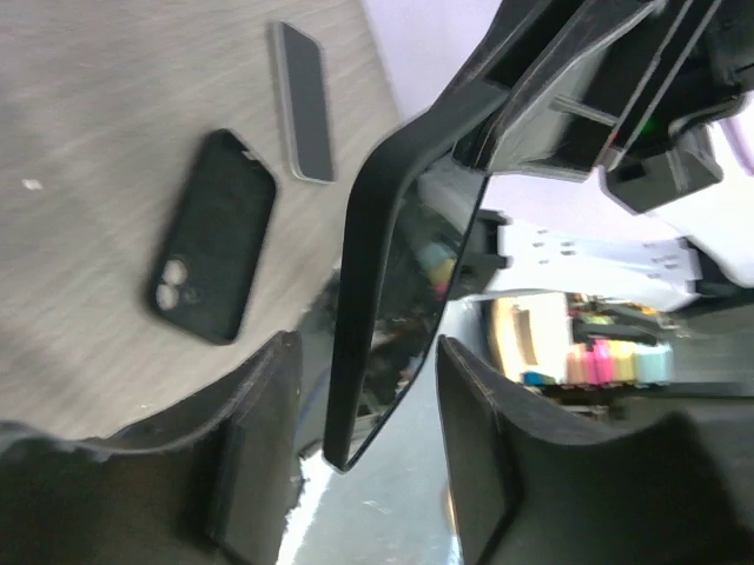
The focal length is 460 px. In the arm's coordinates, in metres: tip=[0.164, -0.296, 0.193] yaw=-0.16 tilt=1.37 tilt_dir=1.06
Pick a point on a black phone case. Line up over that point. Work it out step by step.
Black phone case: pixel (216, 236)
Going straight down, the gripper lands at: (64, 371)
Gap right in the image ≈ 0.082 m
Gap up in the image ≈ 0.103 m
Image right, in the arm's axes = (cos(yaw), sin(yaw)) = (cos(-0.16), sin(-0.16)) = (0.987, -0.159)
Image up, in the arm's axes = (-sin(yaw), cos(yaw)) = (0.159, 0.987)
Move = gap right * image right + gap up * image up = 0.082 * (0.987, -0.159) + 0.103 * (0.159, 0.987) = (0.097, 0.089) m
New position = tip + move = (0.164, -0.296) + (0.097, 0.089) = (0.261, -0.207) m
Length of the move = sqrt(0.097^2 + 0.089^2) = 0.132 m
Lined up before moving (within 0.02 m)? 0.132 >= 0.02, so no
